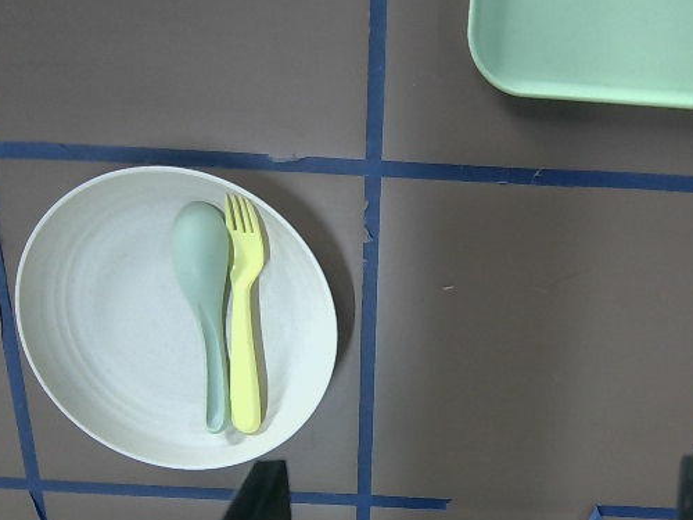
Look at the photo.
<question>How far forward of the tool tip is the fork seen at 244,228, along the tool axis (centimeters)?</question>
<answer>About 25.3 cm</answer>
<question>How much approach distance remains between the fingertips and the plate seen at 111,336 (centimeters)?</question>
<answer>About 26.8 cm</answer>
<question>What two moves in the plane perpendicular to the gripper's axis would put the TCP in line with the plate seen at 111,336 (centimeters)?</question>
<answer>Left by 23.4 cm / down by 3.1 cm</answer>
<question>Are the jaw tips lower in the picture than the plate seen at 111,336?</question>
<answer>Yes</answer>
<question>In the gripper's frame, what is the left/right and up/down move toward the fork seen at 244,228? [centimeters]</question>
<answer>Left by 13.5 cm / up by 4.2 cm</answer>
